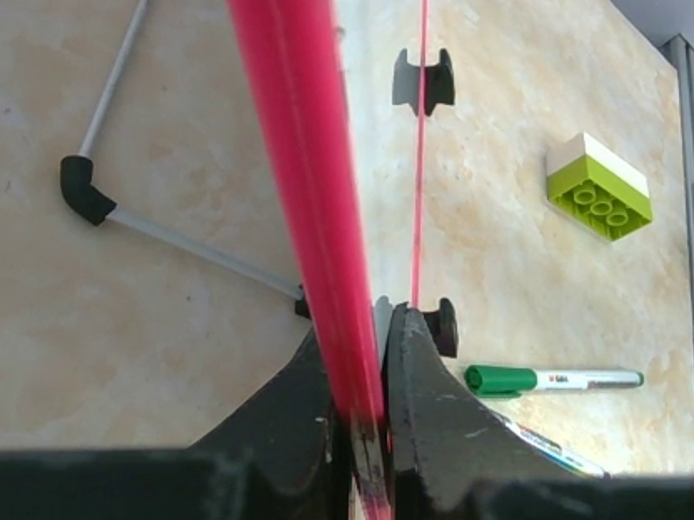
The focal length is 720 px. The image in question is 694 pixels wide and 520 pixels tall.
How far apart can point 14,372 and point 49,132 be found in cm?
8.8

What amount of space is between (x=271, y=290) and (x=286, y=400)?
0.660 ft

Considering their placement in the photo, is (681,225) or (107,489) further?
(681,225)

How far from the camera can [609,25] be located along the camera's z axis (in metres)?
0.634

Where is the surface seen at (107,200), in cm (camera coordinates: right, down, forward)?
(-8.5, -2.1, 25.9)

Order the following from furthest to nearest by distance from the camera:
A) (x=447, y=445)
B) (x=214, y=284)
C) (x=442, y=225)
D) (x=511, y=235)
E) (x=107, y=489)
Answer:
(x=511, y=235)
(x=442, y=225)
(x=214, y=284)
(x=447, y=445)
(x=107, y=489)

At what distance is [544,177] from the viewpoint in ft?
1.501

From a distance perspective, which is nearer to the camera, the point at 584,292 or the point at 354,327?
the point at 354,327

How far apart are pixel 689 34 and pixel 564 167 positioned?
16.16 inches

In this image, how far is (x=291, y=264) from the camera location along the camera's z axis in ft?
0.993

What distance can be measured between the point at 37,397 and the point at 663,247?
17.49 inches

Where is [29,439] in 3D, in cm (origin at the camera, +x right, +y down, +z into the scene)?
(-9.4, 5.3, 21.7)

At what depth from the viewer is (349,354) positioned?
0.274 ft

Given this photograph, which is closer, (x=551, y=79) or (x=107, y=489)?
(x=107, y=489)

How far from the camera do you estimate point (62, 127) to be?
26.2cm

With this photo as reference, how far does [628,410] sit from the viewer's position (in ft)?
1.346

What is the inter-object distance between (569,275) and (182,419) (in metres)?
0.266

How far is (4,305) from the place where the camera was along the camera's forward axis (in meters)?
0.226

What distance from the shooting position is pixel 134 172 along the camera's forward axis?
0.897 ft

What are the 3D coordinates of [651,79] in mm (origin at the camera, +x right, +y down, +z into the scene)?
(278, -165, 642)

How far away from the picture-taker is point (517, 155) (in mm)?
449

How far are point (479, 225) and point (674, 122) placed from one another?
1.133ft

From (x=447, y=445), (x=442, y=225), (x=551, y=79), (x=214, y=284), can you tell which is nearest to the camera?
(x=447, y=445)
